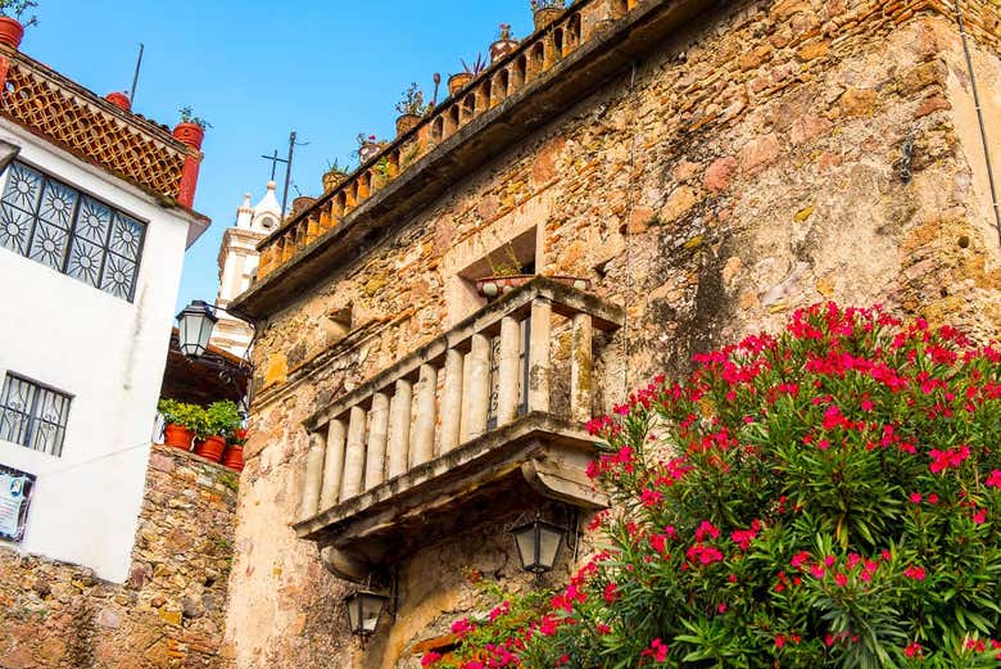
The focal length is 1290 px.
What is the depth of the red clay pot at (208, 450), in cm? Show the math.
Endpoints: (195, 448), (225, 448)
Physical size ≈ 27.7 cm
Size in pixels = 225 − 195 = 30 px
Distance = focal length × physical size ÷ size in pixels = 1290 × 27.7 ÷ 30 = 1191.1 cm
